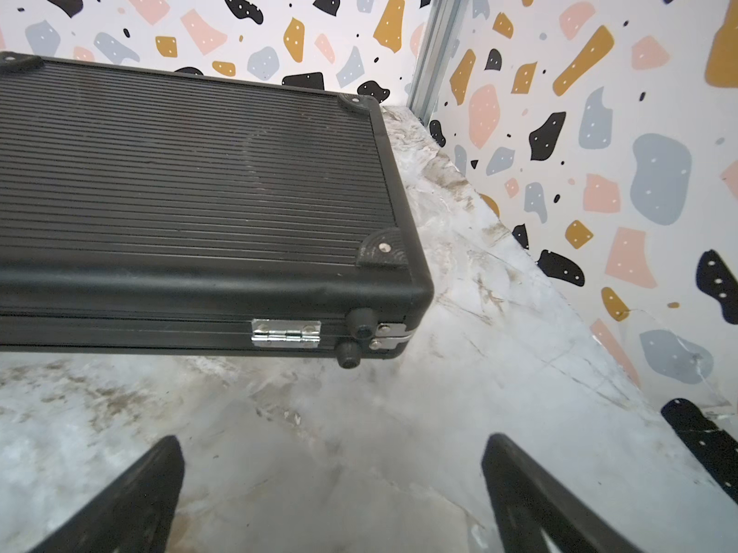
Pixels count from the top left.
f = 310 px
Check whether the black latched case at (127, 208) sits less than 20 cm away from the jaw tips. Return a boolean.
true
